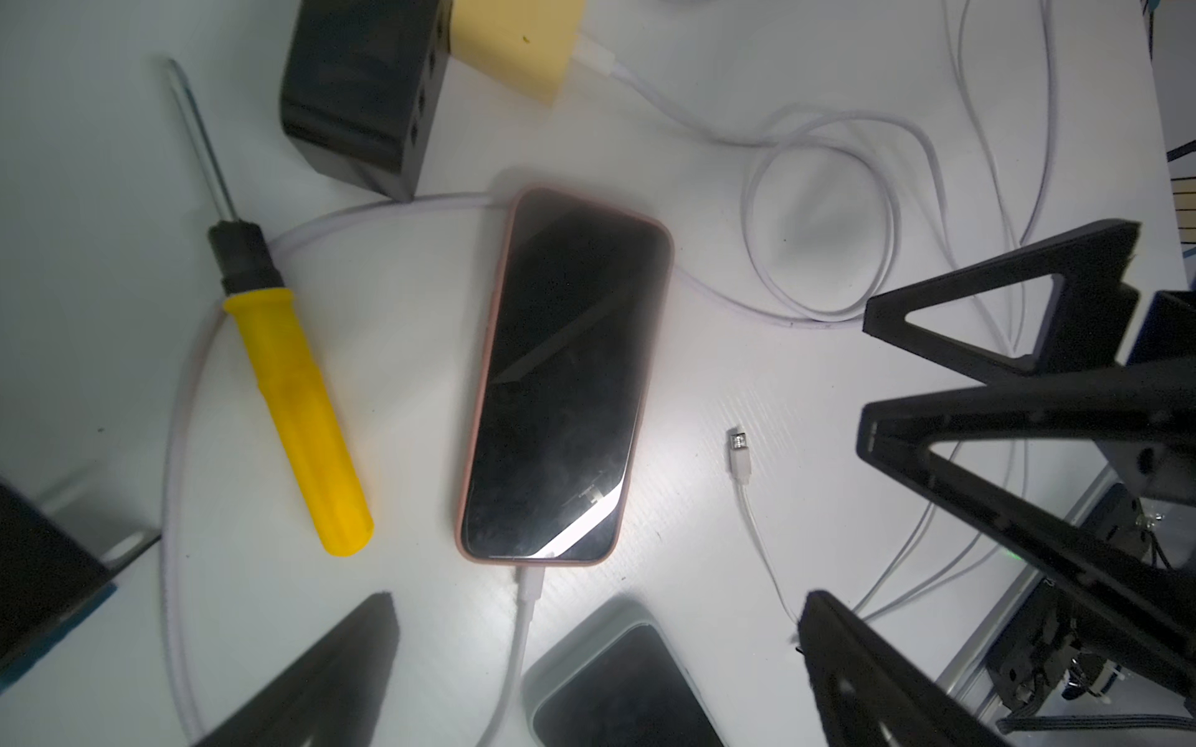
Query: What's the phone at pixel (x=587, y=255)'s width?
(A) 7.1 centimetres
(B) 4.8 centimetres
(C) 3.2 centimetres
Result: A
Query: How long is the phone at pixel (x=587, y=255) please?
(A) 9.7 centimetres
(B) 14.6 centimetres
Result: B
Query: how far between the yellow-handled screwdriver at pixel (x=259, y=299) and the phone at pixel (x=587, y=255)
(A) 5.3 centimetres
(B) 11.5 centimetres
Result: B
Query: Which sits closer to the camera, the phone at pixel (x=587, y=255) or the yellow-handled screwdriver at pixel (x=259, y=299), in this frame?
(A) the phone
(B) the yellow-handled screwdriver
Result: B
